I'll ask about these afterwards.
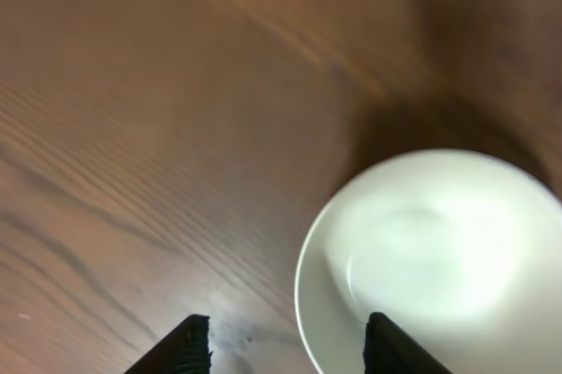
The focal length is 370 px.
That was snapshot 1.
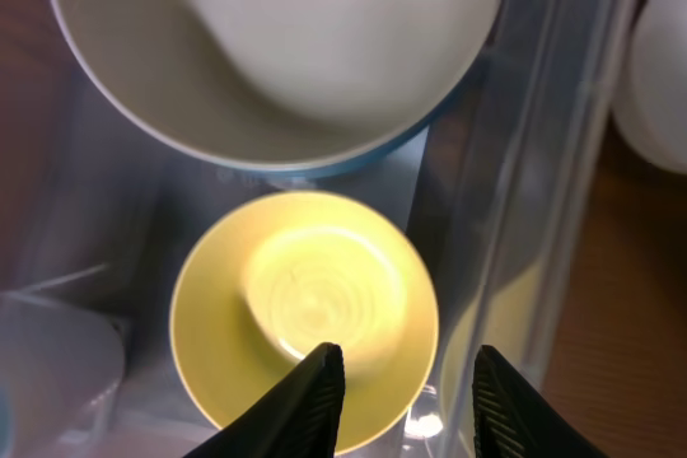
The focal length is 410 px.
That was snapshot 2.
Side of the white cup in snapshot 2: left.
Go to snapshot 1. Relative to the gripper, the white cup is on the right.
